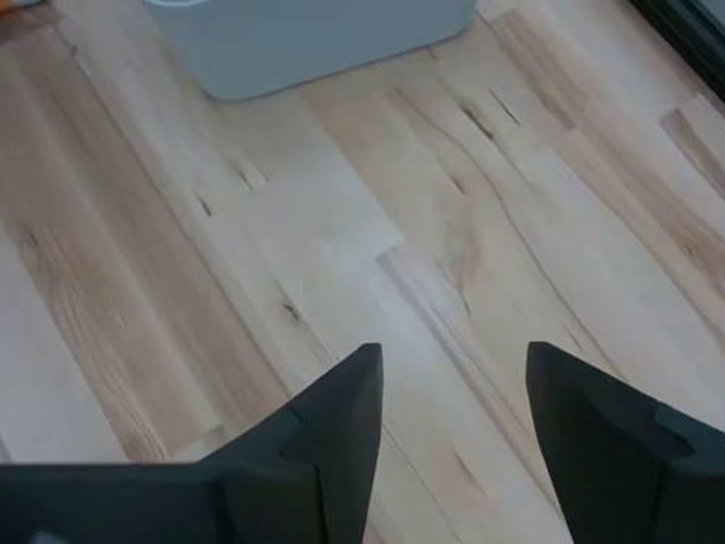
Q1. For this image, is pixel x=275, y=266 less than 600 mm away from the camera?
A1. Yes

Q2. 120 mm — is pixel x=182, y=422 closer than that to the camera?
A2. No

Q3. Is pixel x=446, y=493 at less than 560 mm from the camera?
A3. Yes

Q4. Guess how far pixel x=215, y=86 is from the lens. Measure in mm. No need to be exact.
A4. 282 mm

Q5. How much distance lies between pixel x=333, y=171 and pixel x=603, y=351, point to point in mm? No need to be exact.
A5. 180 mm

